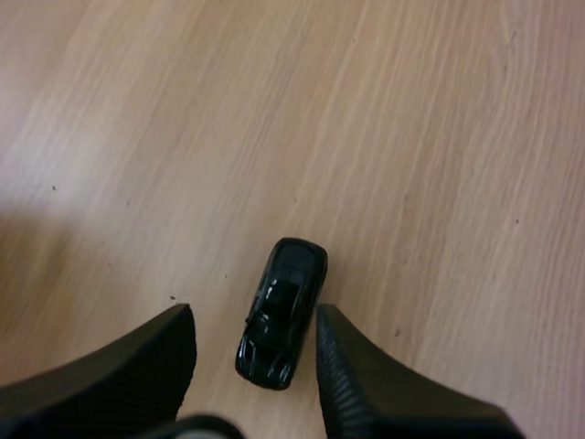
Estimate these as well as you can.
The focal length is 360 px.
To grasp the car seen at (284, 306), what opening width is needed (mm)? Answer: About 26 mm
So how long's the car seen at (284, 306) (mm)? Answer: About 67 mm
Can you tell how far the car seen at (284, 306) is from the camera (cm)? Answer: About 15.3 cm
